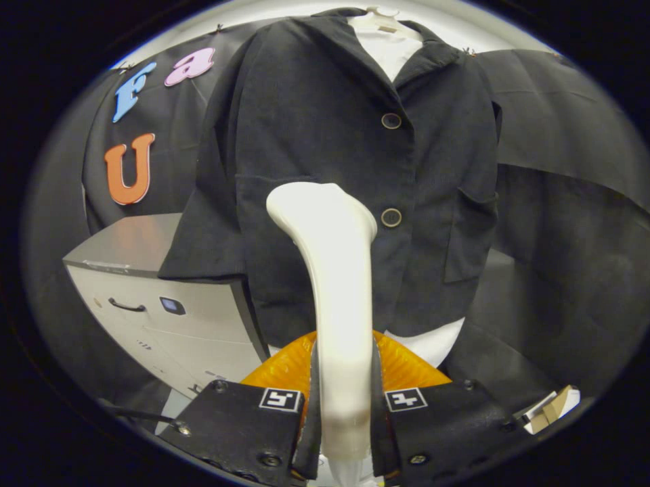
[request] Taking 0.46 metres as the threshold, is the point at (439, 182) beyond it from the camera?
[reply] No
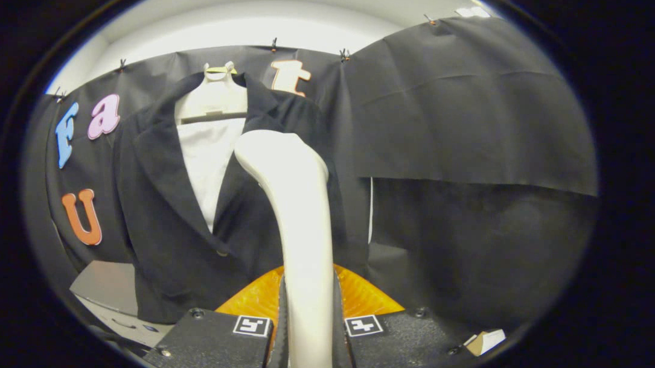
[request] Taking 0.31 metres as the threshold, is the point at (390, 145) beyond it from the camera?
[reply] Yes
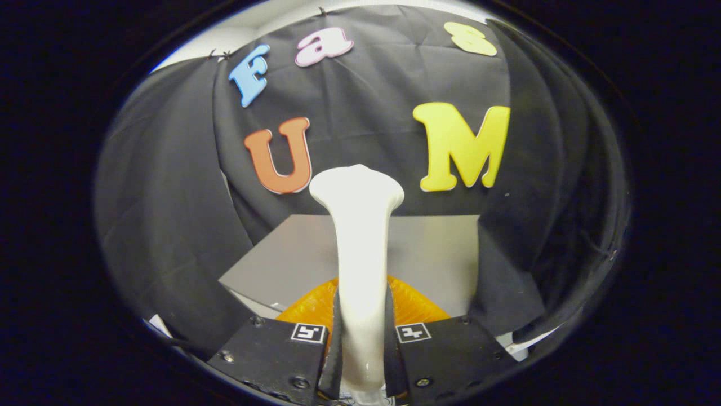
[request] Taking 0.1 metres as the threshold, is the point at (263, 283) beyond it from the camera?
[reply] Yes
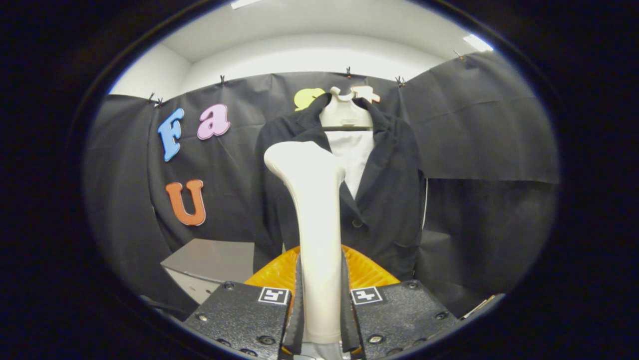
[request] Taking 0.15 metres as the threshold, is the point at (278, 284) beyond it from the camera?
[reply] No
